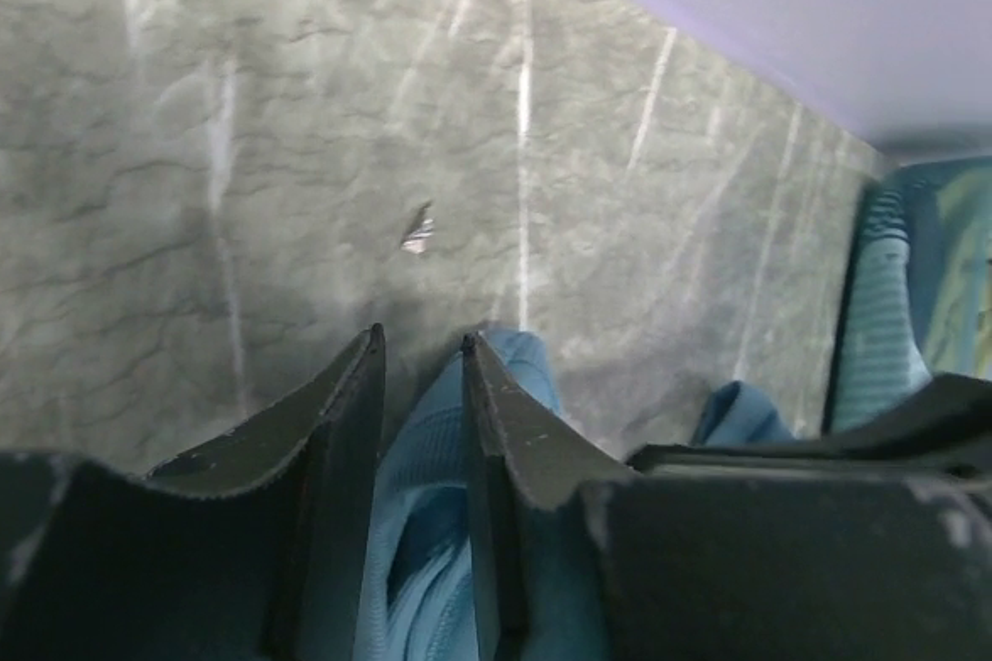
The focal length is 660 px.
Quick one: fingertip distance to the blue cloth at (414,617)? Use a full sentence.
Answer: Measured from the fingertips, the blue cloth at (414,617) is 9.6 cm away.
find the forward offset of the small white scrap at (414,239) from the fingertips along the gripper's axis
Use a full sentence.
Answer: The forward distance from the fingertips along the tool axis to the small white scrap at (414,239) is 4.0 cm.
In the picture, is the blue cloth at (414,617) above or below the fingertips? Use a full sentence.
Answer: In the picture, the blue cloth at (414,617) is below the fingertips.
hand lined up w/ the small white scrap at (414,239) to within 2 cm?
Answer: Yes.
